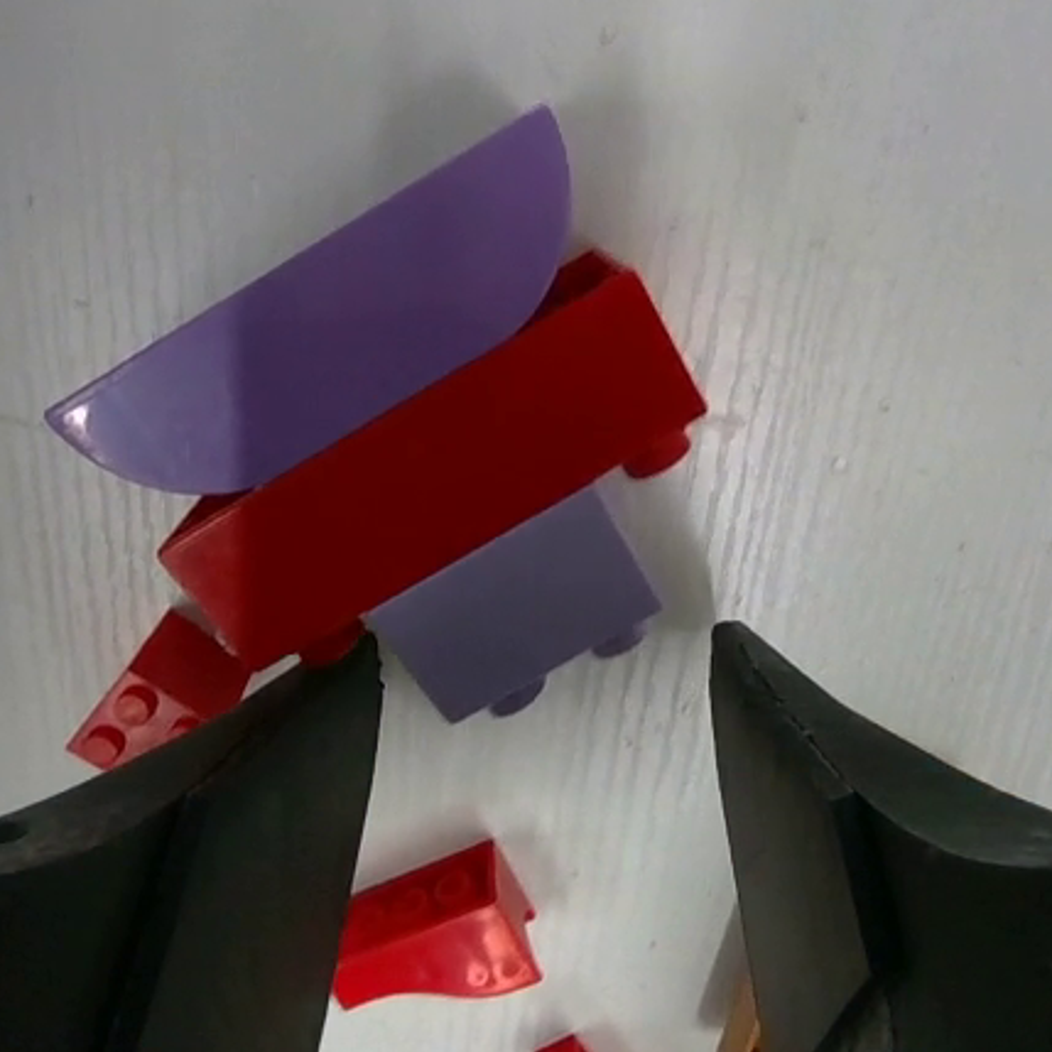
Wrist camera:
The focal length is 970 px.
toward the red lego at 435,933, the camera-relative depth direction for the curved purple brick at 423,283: farther
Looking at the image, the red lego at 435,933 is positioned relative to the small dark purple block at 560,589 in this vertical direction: down.
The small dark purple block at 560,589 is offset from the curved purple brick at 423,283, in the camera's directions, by 0.014 metres right, 0.034 metres down and 0.016 metres forward.
